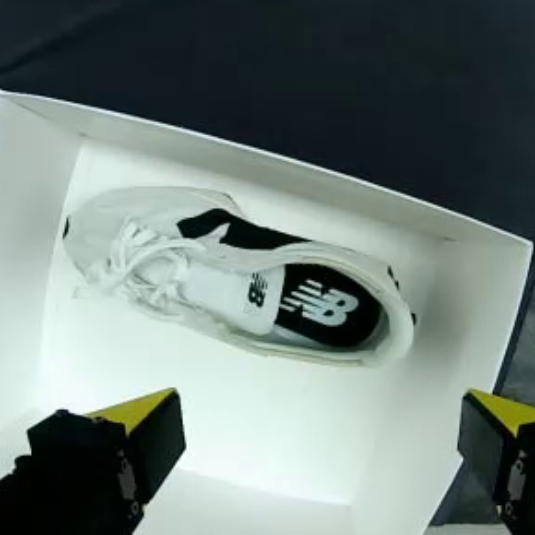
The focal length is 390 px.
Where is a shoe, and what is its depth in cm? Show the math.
Pixel: (172, 249)
Edge pixels: (219, 337), (259, 226)
Span in pixels = √((259 - 219)² + (337 - 226)²) = 118 px
Actual span ≈ 8.4 cm
Distance = focal length × actual span / span in pixels = 390 × 8.4 / 118 = 27.8 cm
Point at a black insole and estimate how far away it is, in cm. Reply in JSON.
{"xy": [329, 309], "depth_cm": 30.5}
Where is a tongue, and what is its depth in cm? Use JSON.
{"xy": [242, 299], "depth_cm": 25.8}
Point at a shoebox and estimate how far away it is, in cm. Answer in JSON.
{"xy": [316, 469], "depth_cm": 34.9}
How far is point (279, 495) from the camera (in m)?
0.347
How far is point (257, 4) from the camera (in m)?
0.333
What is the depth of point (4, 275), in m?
0.253
